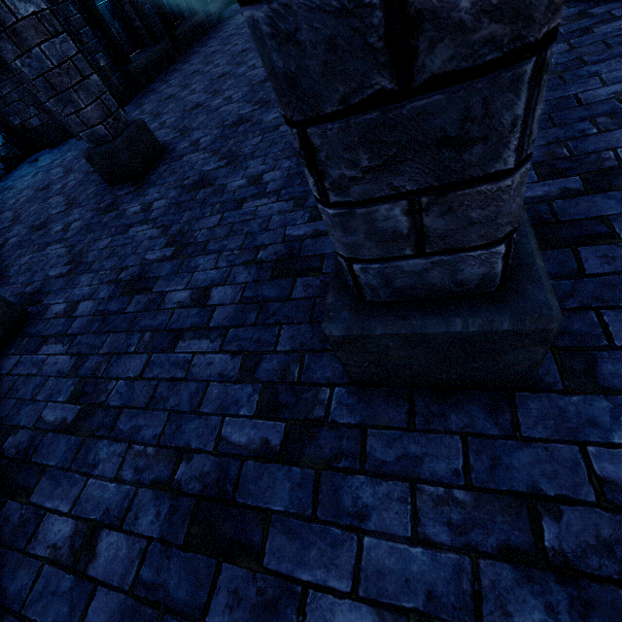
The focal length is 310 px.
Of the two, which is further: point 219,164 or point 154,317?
point 219,164

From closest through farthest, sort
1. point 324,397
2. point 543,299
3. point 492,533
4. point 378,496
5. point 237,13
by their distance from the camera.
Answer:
point 543,299, point 492,533, point 378,496, point 324,397, point 237,13

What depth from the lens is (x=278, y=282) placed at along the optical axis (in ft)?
6.92

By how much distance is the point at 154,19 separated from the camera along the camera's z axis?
9586 mm

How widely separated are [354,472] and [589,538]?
0.74m

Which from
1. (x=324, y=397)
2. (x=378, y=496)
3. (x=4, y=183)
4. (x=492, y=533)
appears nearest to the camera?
(x=492, y=533)

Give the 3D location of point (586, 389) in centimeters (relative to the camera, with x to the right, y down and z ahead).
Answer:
(103, 29, 117)

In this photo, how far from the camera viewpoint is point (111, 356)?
2252mm

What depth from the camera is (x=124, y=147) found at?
4.10 m

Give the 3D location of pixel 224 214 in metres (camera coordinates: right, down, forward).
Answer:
(-0.82, -0.92, 2.94)

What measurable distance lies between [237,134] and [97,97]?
5.75 ft

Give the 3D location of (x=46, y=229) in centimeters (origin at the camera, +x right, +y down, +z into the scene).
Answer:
(-383, -117, 449)

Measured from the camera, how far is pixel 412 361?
3.79 feet

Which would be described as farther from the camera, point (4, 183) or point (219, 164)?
point (4, 183)

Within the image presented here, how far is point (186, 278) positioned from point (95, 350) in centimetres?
85

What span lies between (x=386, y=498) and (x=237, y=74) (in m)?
7.62

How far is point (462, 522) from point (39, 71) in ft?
18.3

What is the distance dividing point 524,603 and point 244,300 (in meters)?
1.86

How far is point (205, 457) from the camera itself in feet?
5.02

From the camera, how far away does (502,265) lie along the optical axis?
35.1 inches

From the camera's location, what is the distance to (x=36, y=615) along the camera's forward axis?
53.4 inches

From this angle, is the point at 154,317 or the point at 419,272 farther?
the point at 154,317

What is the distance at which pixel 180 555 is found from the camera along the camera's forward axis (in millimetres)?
1304
